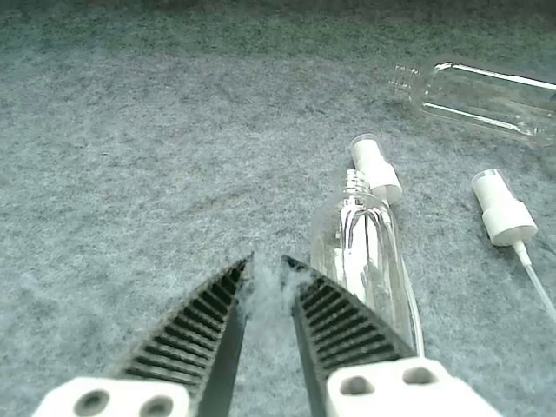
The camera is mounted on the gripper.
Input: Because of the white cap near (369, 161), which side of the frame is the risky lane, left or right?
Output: Right
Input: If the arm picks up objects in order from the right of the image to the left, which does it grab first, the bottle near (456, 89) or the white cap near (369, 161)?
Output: The bottle
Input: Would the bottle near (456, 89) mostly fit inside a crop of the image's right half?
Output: Yes
